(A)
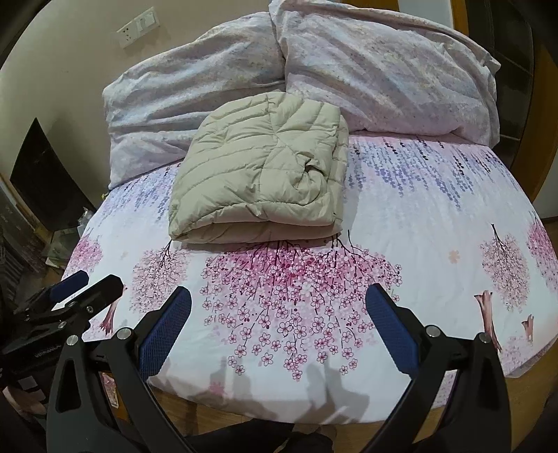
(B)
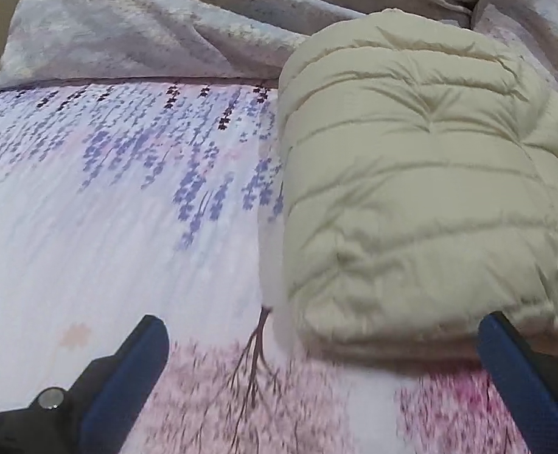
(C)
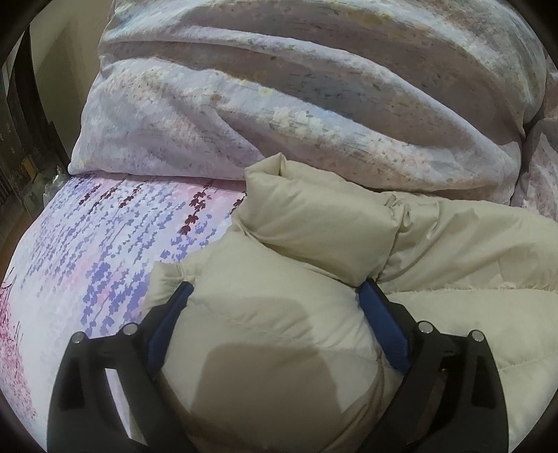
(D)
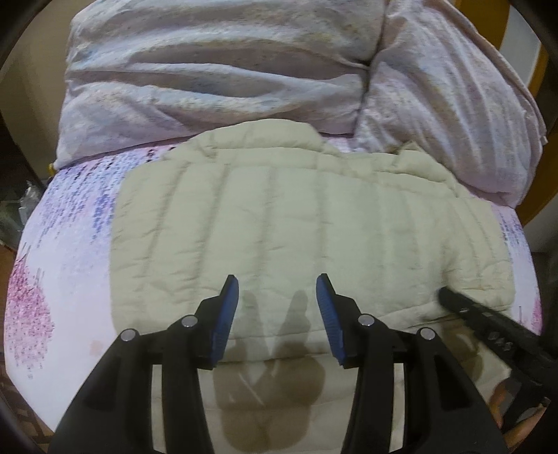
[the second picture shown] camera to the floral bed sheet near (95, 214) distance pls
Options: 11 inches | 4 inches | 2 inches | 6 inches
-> 11 inches
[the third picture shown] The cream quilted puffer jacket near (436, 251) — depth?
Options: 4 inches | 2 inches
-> 4 inches
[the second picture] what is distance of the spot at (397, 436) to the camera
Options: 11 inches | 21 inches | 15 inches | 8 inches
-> 8 inches
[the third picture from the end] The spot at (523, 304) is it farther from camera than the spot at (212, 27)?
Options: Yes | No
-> No
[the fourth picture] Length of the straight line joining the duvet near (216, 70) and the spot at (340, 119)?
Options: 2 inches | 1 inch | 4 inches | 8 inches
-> 8 inches
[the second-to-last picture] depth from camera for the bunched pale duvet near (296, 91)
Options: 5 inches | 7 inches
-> 5 inches
